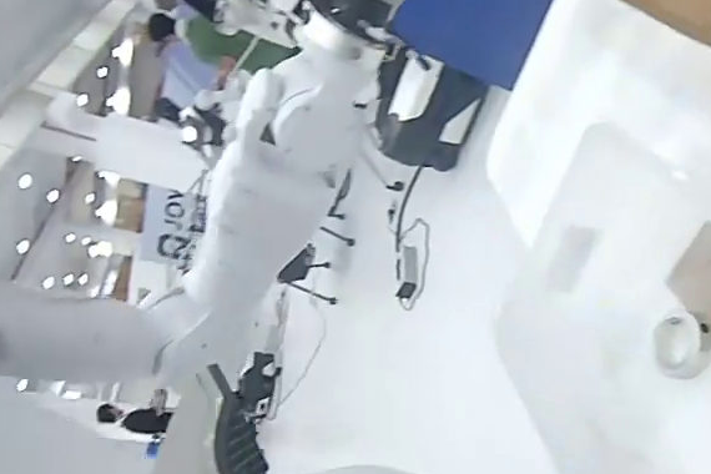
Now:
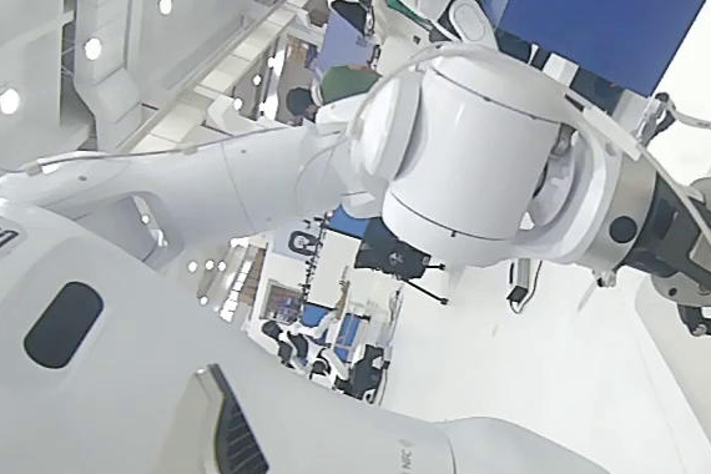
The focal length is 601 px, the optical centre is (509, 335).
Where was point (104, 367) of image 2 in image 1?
out of view
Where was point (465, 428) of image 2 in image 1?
out of view
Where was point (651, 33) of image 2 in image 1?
[509, 26]
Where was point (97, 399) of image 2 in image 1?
out of view
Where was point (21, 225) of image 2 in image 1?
out of view
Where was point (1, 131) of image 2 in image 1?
out of view
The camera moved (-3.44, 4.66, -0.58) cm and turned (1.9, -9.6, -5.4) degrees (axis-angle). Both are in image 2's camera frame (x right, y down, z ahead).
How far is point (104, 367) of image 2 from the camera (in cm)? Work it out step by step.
Same point in image 1: out of view, so can't triangulate
Estimated depth ≈ 32.7 cm
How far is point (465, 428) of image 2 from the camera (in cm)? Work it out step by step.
Same point in image 1: out of view, so can't triangulate
Estimated depth ≈ 51.7 cm
